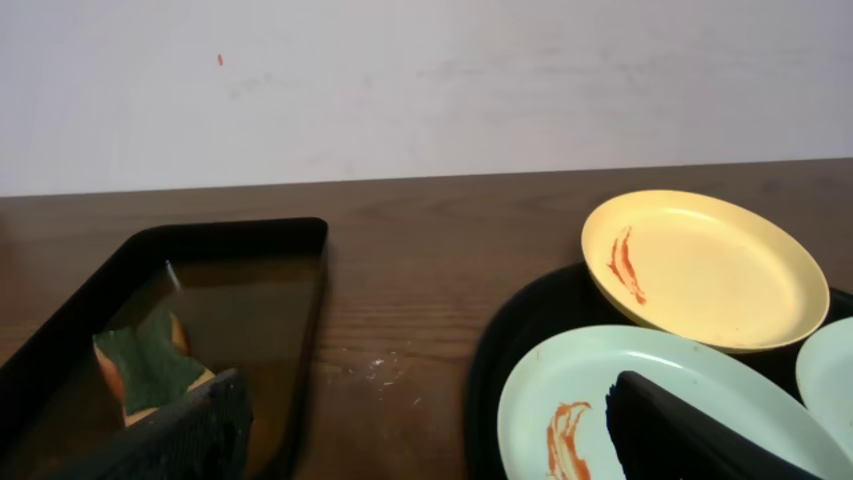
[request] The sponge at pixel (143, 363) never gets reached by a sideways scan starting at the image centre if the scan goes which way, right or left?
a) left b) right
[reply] b) right
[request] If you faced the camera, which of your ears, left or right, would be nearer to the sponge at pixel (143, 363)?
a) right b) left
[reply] a) right
